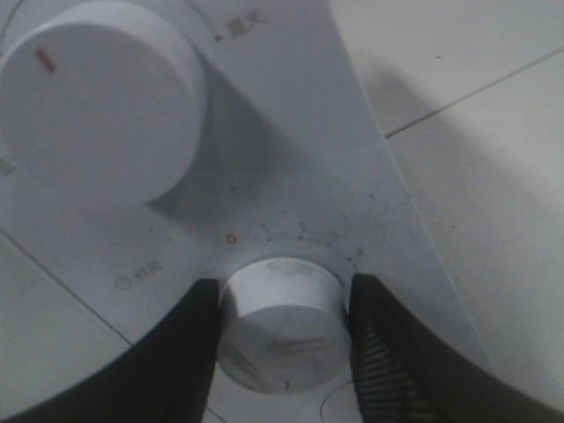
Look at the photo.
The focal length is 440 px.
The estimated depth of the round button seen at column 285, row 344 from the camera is four inches.
